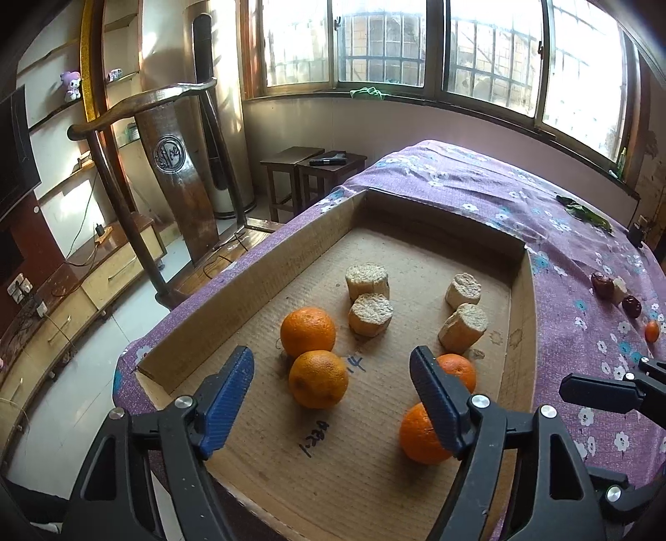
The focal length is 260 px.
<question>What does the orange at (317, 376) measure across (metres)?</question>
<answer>about 0.032 metres</answer>
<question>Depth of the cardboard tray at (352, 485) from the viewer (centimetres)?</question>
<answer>about 10.4 centimetres</answer>
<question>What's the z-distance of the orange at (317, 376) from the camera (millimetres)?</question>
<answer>about 125 millimetres</answer>
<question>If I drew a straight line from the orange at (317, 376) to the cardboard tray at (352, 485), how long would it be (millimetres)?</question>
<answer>about 66 millimetres</answer>
